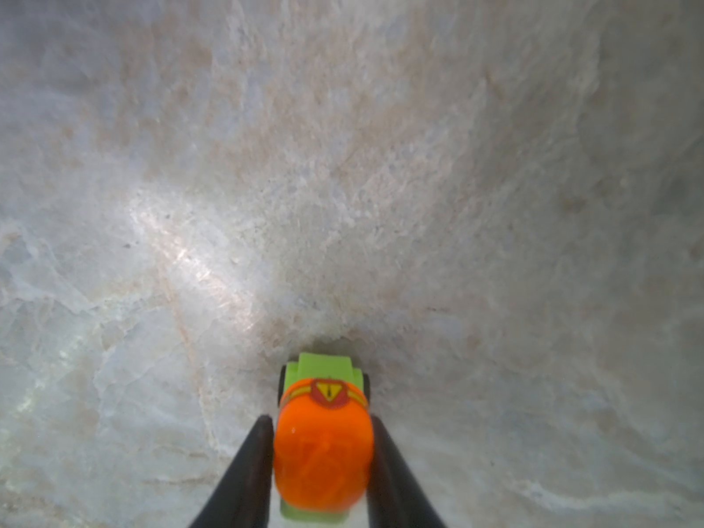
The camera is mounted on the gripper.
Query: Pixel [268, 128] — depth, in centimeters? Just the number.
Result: 8.7
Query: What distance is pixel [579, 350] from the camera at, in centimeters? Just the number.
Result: 11.3
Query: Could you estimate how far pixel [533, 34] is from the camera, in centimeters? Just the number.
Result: 8.8
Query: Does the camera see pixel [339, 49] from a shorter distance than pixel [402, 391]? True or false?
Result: true
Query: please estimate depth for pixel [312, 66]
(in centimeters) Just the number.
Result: 8.4
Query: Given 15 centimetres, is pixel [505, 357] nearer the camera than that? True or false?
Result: true
